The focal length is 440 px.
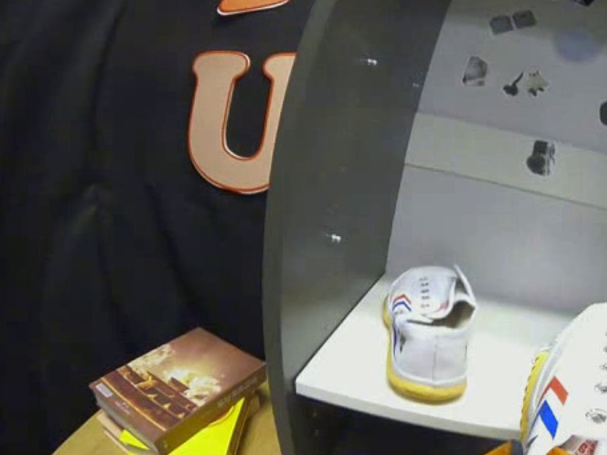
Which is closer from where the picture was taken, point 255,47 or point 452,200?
point 452,200

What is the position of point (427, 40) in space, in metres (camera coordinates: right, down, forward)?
(0.117, -0.248, 0.454)

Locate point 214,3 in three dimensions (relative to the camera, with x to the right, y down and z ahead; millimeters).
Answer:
(-233, -458, 717)

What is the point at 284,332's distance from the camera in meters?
0.319

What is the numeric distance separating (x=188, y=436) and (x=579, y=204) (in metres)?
0.638

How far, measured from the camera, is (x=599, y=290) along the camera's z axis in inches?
18.01

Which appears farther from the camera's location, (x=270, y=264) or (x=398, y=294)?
(x=398, y=294)

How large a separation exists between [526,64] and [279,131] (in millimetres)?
363

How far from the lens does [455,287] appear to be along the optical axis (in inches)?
16.45

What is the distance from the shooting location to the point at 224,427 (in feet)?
1.891

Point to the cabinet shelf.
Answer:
(346, 370)

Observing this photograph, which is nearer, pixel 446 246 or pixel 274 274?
pixel 274 274

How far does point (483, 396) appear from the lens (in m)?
0.302

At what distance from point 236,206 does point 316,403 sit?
45.6 centimetres

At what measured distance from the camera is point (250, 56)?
0.696m

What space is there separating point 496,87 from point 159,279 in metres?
0.727

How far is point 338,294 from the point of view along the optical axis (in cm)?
41.7

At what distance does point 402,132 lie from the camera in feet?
1.617
